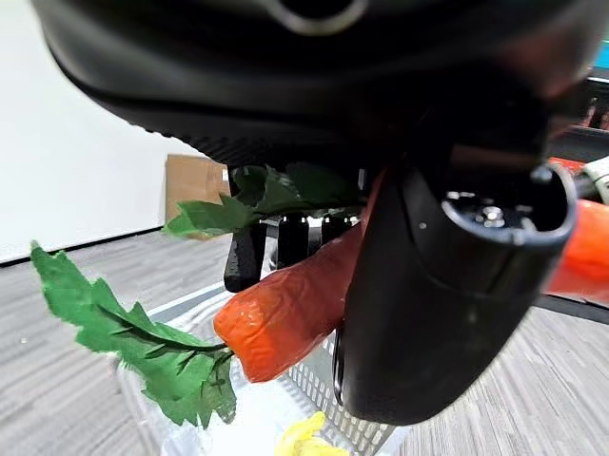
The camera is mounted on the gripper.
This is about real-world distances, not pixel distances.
A straight line from point (192, 416) to point (52, 301) would be 0.061 m long.
Point (440, 394) sits 0.076 m from the camera.
Out of point (470, 344) and point (52, 301), the one further from the camera is point (52, 301).
The camera sees point (41, 234) at a depth of 1.615 m.
The nearer to the camera, of point (328, 272) and point (435, 294), is point (435, 294).
Relative to the camera, point (192, 416) sits at a depth of 0.104 m.
